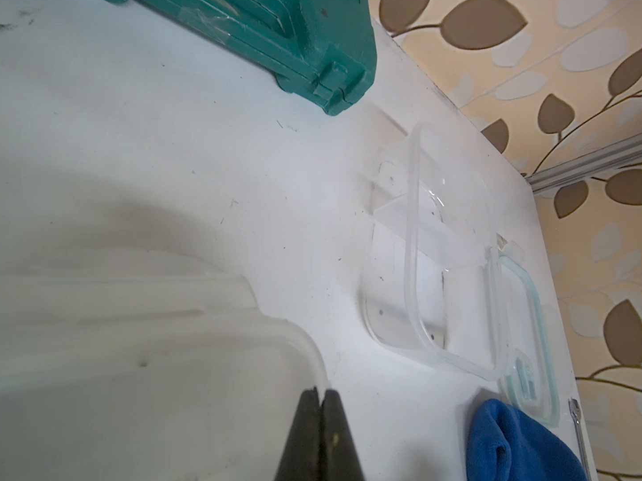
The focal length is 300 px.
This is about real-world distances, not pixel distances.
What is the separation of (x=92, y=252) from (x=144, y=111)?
79mm

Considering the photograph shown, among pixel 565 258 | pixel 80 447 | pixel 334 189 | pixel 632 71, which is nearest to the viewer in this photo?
pixel 80 447

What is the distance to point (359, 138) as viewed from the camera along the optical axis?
0.292 meters

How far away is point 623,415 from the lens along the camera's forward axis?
520 millimetres

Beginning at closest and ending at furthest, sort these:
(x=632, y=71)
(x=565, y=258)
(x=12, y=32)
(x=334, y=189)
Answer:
(x=12, y=32)
(x=334, y=189)
(x=632, y=71)
(x=565, y=258)

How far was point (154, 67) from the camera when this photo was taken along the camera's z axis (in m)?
0.176

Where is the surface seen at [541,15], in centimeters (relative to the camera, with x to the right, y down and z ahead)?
(30.0, -28.7, 40.1)

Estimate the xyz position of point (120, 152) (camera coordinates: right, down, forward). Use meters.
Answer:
(-0.104, -0.043, 0.153)

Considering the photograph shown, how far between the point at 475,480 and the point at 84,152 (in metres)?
0.364

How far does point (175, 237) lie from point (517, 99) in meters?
0.602

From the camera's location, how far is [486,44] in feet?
1.443

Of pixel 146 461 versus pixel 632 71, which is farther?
pixel 632 71

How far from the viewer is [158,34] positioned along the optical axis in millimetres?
183

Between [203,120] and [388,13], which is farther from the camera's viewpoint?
[388,13]

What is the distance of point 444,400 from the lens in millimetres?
274

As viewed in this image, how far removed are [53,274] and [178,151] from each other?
8.4 centimetres

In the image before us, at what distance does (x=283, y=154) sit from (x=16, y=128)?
5.60 inches

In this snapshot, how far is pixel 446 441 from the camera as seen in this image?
0.856 ft

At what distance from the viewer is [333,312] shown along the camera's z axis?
0.216m

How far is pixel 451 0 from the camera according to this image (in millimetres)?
390

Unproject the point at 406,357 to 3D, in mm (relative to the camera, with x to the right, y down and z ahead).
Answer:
(73, 93, 254)

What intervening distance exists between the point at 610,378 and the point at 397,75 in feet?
2.081
